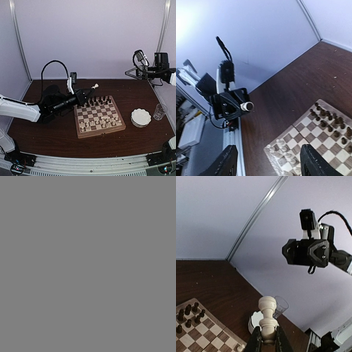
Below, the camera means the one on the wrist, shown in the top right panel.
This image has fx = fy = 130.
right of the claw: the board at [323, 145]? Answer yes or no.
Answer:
Yes
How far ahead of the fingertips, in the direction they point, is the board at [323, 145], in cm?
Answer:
About 17 cm along the axis.
